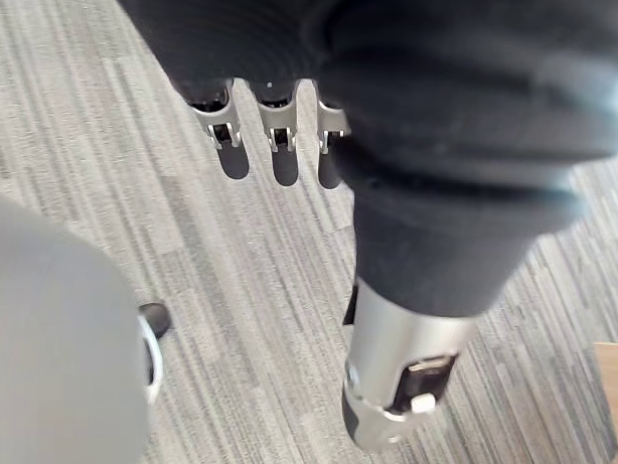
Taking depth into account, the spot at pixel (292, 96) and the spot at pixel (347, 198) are 61 centimetres apart.
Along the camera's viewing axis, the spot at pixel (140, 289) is 52 centimetres out.
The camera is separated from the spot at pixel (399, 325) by 6 centimetres.
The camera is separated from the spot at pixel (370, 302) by 6 centimetres.
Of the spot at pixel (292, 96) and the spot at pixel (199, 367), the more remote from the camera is the spot at pixel (199, 367).
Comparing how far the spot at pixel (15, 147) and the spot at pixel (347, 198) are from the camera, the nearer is the spot at pixel (15, 147).
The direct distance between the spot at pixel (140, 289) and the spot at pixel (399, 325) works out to 55 centimetres.
